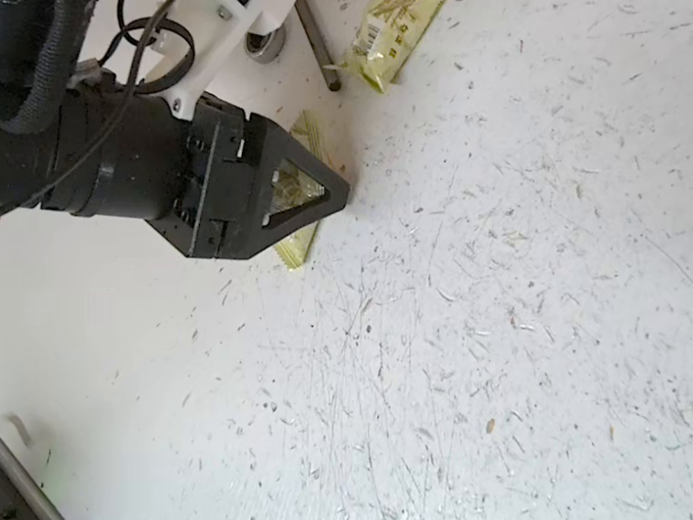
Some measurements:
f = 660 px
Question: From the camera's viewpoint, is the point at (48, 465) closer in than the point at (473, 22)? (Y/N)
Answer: N

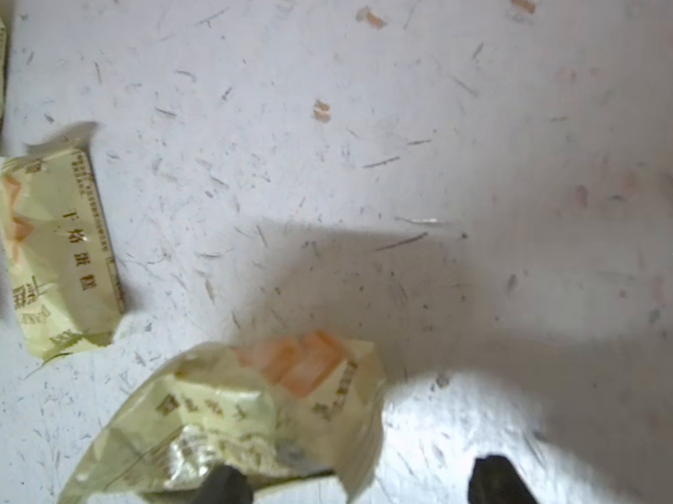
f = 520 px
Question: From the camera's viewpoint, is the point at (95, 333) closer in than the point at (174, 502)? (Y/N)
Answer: N

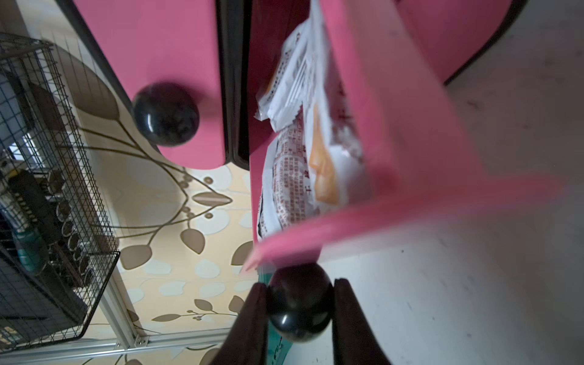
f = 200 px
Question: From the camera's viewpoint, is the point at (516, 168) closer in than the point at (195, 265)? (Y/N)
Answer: Y

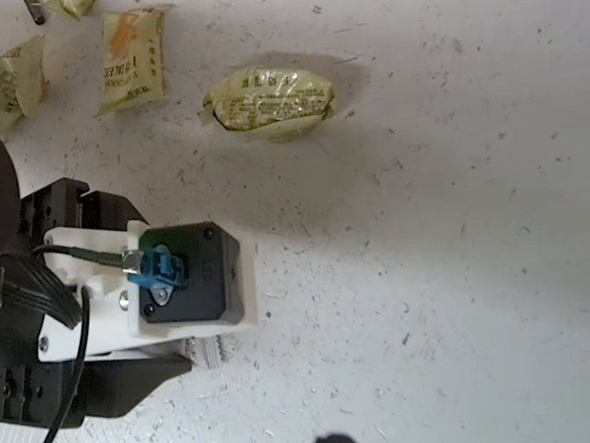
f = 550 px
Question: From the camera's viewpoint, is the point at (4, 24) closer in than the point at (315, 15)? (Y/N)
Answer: N

